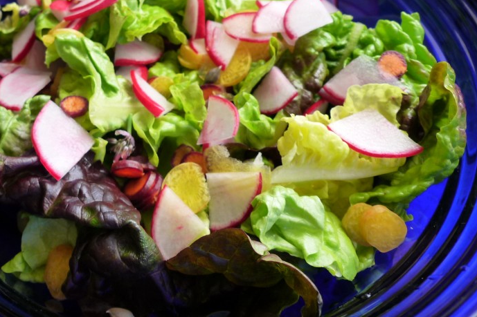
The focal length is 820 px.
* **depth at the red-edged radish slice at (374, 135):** 14.5 inches
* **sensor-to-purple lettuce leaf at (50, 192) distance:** 14.0 inches
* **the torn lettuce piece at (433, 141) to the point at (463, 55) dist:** 2.5 inches
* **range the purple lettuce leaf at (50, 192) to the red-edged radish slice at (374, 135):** 5.8 inches
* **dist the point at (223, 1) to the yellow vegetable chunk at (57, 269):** 6.6 inches
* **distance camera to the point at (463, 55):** 15.9 inches
